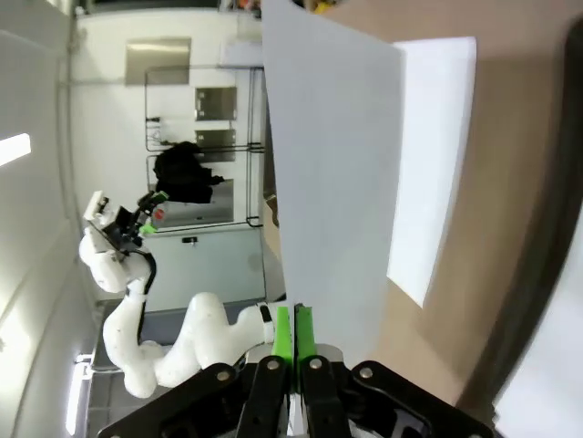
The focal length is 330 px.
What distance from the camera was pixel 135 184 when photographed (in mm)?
4029

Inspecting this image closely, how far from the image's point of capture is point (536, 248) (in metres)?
0.205

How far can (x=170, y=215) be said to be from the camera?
439.4 centimetres

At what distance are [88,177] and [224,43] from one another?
249.1 cm

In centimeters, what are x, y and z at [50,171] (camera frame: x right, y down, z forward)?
(-289.7, -69.1, 310.3)

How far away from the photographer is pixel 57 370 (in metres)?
2.644

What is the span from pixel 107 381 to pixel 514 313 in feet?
14.111

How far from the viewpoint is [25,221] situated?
8.060 ft

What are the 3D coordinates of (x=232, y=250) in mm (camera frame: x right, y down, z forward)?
(-915, 315, 4835)

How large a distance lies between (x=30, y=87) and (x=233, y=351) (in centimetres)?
341.7

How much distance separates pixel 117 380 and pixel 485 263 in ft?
14.035

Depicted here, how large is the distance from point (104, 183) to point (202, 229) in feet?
5.100

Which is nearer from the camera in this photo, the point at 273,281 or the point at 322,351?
the point at 322,351

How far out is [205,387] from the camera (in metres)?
0.090

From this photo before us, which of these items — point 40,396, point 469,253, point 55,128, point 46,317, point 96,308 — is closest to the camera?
point 469,253

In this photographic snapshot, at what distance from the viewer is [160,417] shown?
0.250ft

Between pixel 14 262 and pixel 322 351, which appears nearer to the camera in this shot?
pixel 322 351

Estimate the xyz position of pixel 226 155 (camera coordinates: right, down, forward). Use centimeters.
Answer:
(-91.1, -98.8, 428.2)

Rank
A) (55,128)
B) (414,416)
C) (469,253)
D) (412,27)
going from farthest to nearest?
(55,128) > (412,27) > (469,253) > (414,416)

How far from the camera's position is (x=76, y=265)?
12.530ft

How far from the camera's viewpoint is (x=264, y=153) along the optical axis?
432.0 cm

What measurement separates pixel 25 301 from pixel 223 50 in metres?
3.574

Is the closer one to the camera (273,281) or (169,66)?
(169,66)
